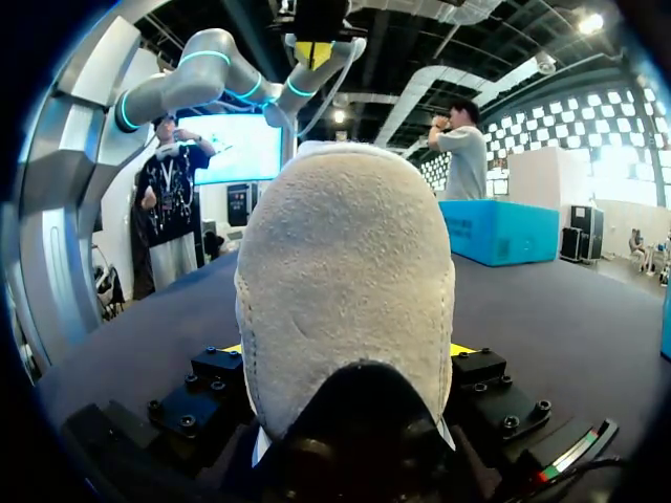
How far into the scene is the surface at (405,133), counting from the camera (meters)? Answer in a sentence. The surface at (405,133) lies at roughly 6.803 m from the camera.
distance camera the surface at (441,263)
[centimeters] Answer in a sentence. The camera sees the surface at (441,263) at a depth of 6.6 cm.
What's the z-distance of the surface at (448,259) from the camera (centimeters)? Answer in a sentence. In camera coordinates, the surface at (448,259) has a depth of 6.8 cm.
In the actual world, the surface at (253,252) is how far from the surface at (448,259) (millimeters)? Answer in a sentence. The 3D distance between the surface at (253,252) and the surface at (448,259) comes to 61 mm.
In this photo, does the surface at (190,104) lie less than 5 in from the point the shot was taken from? no
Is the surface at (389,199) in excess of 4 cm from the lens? yes
